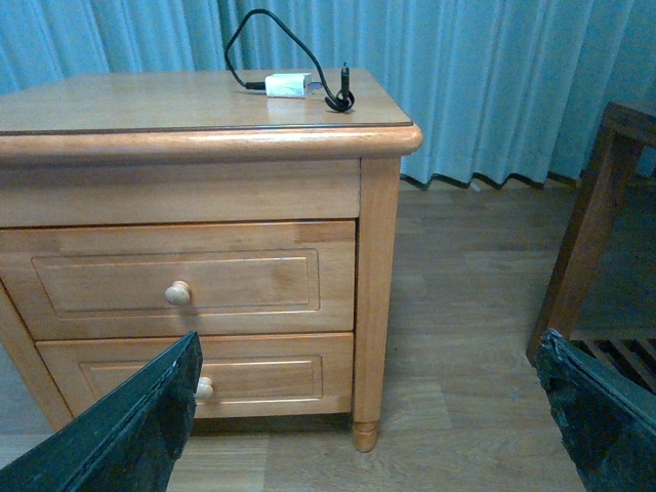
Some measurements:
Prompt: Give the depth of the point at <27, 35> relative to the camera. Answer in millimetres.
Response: 1143

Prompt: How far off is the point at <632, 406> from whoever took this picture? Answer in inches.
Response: 2.8

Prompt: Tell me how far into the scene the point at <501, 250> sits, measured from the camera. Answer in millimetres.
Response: 1086

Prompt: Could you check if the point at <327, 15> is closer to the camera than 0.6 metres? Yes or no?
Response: No.

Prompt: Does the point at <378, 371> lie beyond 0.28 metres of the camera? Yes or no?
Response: Yes.

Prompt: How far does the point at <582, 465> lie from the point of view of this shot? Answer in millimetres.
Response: 84

